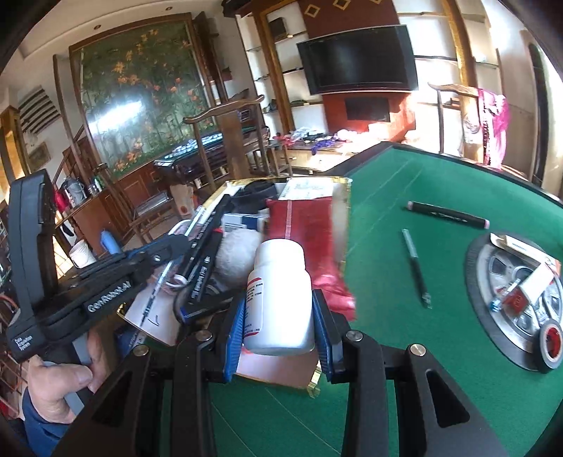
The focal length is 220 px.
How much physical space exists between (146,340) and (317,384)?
20.9 cm

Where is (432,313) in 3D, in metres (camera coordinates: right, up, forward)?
(0.154, -0.075, 0.169)

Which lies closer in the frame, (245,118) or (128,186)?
(128,186)

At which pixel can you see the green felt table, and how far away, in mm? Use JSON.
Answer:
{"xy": [404, 324], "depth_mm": 171}

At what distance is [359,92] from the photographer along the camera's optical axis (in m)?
1.765

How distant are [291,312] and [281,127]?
304.8cm

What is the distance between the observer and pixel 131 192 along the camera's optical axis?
88.74 inches

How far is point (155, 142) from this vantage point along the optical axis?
2364 mm

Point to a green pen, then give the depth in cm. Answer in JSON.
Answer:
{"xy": [415, 264], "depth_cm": 22.1}

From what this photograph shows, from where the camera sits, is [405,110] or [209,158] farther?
[405,110]

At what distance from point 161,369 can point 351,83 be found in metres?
2.432

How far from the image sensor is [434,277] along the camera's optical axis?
200 millimetres

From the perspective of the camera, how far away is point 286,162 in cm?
243.9

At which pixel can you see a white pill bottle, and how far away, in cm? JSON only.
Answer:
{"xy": [280, 292], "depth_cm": 10.1}

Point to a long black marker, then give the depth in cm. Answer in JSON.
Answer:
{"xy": [449, 214], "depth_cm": 25.9}

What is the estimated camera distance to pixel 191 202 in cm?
227.4

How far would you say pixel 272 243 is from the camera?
0.405 ft

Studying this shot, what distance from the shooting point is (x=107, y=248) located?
1.933 metres

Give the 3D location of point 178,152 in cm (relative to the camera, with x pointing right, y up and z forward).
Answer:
(-84.2, 73.3, 158.9)

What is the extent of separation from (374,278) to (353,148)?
207.8 centimetres

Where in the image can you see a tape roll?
(549,341)

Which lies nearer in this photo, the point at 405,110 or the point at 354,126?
the point at 405,110

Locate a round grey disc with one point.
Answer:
(475, 299)
